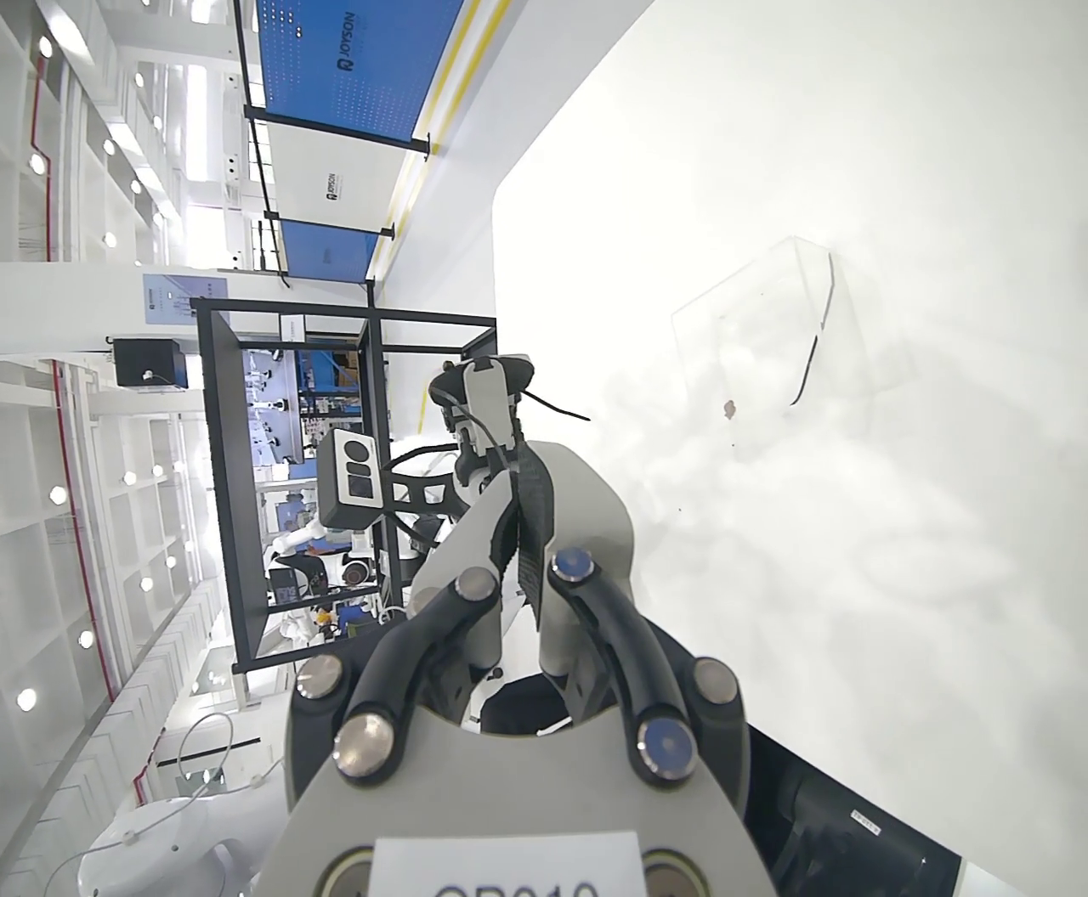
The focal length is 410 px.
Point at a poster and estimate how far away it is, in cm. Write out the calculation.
Position in the image: (167, 294)
Edge pixels: (185, 275), (185, 324)
Apparent size = 324 - 275 = 49 px
True size ≈ 43.0 cm
Depth = focal length × true size / apparent size = 410 × 43.0 / 49 = 359.8 cm
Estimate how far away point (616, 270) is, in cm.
41.1
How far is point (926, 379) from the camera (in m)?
0.198
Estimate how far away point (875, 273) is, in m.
0.214
